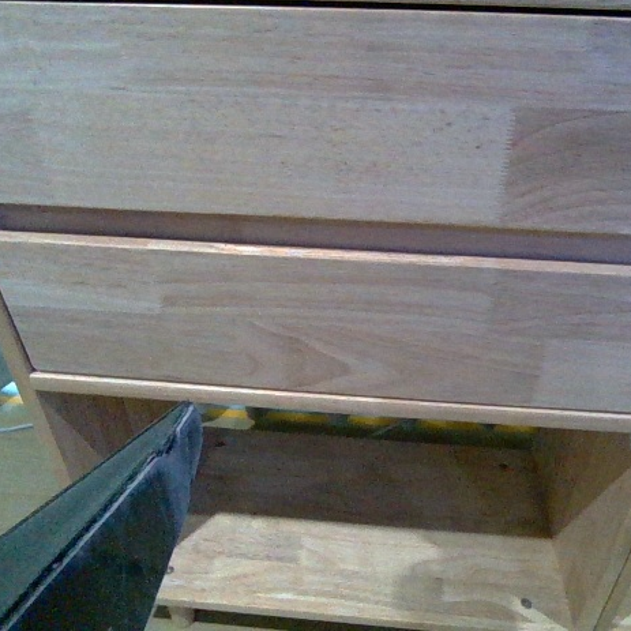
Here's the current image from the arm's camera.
How far is the drawer fronts at (340, 319) laterally from where the fingertips are? Left: 2.9 centimeters.
How much reach is still needed along the approach axis to get level with the drawer fronts at (340, 319)? 28.3 centimeters.
